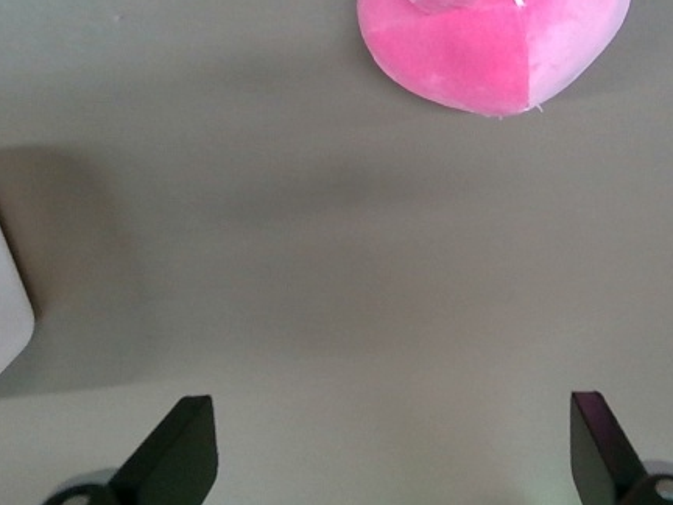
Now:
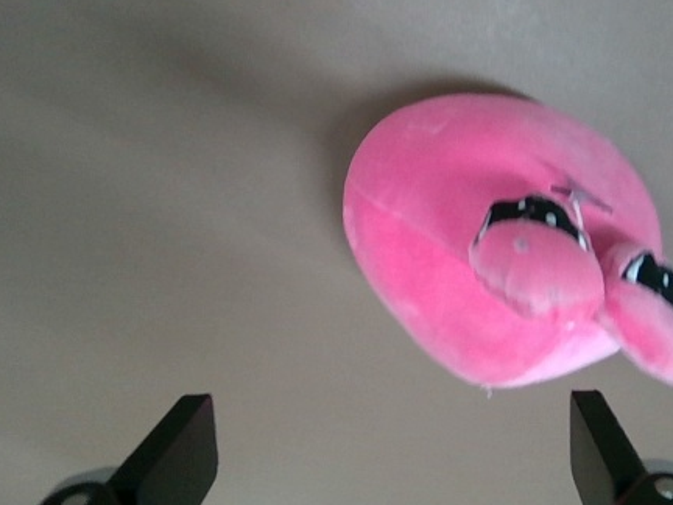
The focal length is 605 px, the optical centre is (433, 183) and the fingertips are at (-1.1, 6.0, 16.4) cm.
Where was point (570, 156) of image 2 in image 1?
out of view
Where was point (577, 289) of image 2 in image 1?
out of view
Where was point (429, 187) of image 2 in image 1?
out of view
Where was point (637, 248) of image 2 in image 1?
out of view
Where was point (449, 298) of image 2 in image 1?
[439, 45]
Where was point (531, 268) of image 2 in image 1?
out of view
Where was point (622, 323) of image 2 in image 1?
out of view
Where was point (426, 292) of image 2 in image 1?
[428, 56]
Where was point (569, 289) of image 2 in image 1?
out of view
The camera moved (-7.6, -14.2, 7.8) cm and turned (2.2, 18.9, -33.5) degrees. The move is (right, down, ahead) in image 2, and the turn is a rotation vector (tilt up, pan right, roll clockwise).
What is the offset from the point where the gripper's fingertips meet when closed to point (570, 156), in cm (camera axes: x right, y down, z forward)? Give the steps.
Same point in image 1: out of view, so can't triangulate
Depth by eye ~ 29.7 cm
Right of the camera = (x - centre x) * depth / focal length = (570 - 433) * 29.7 / 605 = 6.7 cm
Down from the camera = (y - centre y) * depth / focal length = (156 - 183) * 29.7 / 605 = -1.3 cm
From the fingertips = (right, down, depth) - fingertips = (6.7, -1.3, 29.7) - (-1.1, 6.0, 16.4) = (7.8, -7.3, 13.3) cm
Between the fingers? no
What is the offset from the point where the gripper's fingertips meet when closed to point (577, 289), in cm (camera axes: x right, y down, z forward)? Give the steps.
Same point in image 1: out of view, so can't triangulate
Depth by eye ~ 21.6 cm
Right of the camera = (x - centre x) * depth / focal length = (577 - 433) * 21.6 / 605 = 5.1 cm
Down from the camera = (y - centre y) * depth / focal length = (289 - 183) * 21.6 / 605 = 3.8 cm
From the fingertips = (right, down, depth) - fingertips = (5.1, 3.8, 21.6) - (-1.1, 6.0, 16.4) = (6.2, -2.2, 5.2) cm
Between the fingers? no
